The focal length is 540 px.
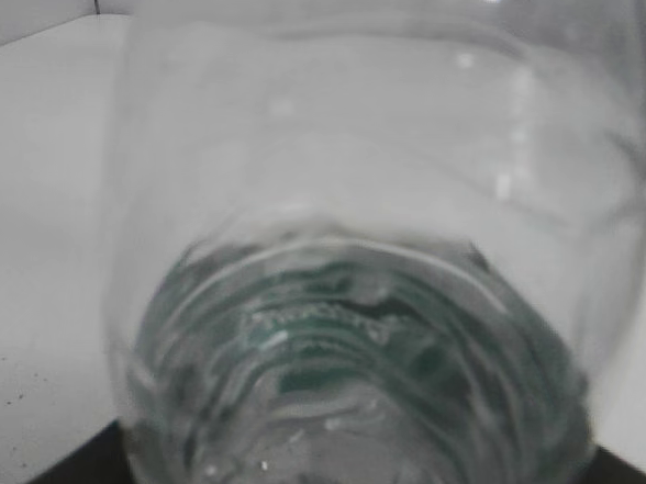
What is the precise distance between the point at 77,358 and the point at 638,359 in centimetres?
20.1

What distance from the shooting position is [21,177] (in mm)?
298

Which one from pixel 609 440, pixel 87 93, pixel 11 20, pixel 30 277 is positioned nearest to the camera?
pixel 609 440

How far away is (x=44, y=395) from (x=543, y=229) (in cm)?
23.6

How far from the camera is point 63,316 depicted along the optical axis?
20.8cm

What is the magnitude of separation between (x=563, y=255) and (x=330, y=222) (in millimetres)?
114

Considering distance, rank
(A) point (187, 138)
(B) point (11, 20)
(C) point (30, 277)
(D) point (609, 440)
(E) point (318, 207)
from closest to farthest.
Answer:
(D) point (609, 440) → (C) point (30, 277) → (E) point (318, 207) → (A) point (187, 138) → (B) point (11, 20)

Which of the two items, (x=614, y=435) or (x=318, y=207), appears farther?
(x=318, y=207)

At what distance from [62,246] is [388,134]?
0.212 m

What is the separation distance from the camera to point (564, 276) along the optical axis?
0.822 feet

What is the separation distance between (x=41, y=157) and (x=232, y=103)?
0.128 m

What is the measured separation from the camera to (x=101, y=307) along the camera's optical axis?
21.4 centimetres

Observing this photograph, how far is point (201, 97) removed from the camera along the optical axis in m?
0.385

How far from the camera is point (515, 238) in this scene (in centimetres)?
27.4

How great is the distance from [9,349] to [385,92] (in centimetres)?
30.4

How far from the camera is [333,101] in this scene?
1.282 ft

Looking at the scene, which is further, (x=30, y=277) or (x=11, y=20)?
(x=11, y=20)

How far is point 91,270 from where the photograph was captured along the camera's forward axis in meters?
0.233

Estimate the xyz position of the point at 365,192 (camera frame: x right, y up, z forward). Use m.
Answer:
(0.024, 0.028, 0.305)

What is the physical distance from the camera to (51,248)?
245 mm

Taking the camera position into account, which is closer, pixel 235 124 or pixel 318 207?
pixel 318 207

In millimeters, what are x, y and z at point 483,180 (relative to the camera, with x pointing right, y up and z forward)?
(96, 37, 322)

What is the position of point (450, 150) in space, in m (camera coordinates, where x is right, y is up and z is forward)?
(0.083, 0.059, 0.349)
